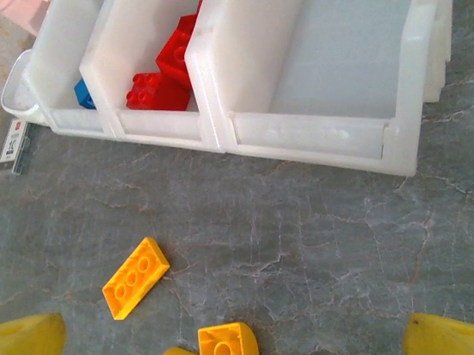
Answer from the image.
- Holding the gripper in place, does the yellow-orange lego near (147, 264) have to shift left to align with it horizontally?
[A] No
[B] Yes
- [A] No
- If we drive the gripper forward 40 centimetres, do the fingertips go past the point where they'd be even with the yellow-orange lego near (147, 264)?
[A] Yes
[B] No
- [A] Yes
